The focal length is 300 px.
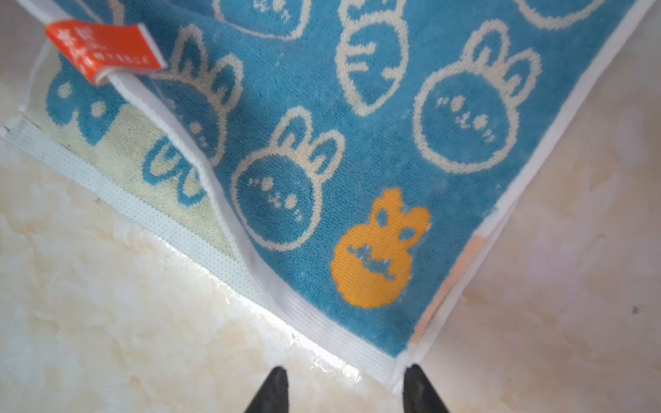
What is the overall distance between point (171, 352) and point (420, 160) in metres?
0.167

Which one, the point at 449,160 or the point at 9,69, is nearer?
the point at 449,160

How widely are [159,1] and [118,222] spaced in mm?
109

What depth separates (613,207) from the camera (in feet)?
0.468

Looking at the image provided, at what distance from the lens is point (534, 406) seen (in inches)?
5.88

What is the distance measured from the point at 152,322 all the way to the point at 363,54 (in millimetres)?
176

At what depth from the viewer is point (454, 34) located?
139 millimetres

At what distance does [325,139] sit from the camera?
0.148m

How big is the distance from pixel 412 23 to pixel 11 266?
9.99 inches

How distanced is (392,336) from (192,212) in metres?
0.122

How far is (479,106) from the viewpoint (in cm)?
14.0

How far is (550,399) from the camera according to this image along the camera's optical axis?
148 mm

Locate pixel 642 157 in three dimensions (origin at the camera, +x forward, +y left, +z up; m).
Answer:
(0.141, -0.152, 0.022)

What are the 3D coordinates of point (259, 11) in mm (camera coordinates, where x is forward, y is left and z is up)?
(151, 34, 90)

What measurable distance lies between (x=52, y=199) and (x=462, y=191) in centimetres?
22.5

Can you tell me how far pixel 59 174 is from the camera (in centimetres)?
17.7

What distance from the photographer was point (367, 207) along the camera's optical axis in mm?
149

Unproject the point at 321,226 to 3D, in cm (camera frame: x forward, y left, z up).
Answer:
(15.2, 0.4, -1.0)

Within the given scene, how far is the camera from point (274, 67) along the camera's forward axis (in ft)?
0.470

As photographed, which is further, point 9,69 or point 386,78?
point 9,69
